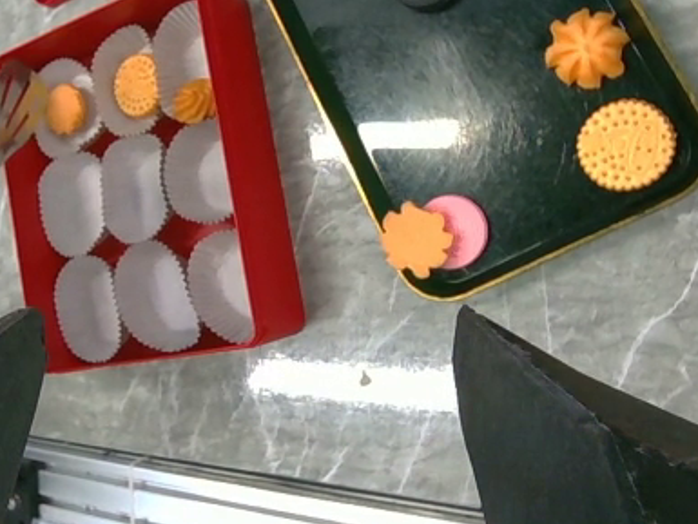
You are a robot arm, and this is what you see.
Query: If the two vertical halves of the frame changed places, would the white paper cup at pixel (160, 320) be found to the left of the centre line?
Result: no
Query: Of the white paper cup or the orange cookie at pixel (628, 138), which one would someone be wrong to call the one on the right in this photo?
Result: the white paper cup
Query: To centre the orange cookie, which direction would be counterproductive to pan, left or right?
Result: left
